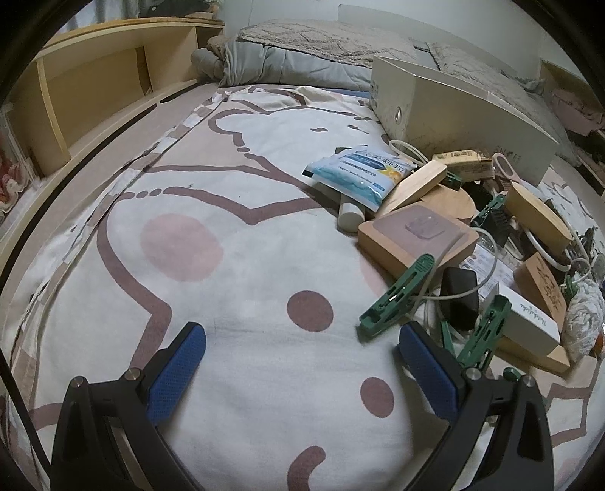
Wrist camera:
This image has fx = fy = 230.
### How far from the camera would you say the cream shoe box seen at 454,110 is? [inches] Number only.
7.5

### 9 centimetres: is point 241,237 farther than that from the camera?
yes

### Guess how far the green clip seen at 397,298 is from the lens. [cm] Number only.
10.7

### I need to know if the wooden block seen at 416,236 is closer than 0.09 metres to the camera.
no

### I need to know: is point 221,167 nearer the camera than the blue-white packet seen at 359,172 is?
no

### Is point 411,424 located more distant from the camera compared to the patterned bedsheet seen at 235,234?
no

